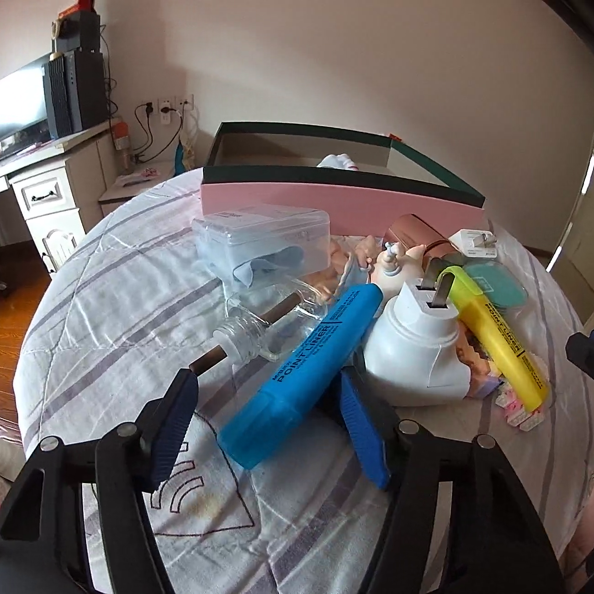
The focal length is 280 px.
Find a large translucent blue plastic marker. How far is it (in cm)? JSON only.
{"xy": [253, 434], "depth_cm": 9.4}
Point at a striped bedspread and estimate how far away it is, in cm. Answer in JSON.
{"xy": [132, 308], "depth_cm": 16.0}
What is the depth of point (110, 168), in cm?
101.9
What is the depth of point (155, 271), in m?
0.18
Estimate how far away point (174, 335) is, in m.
0.15
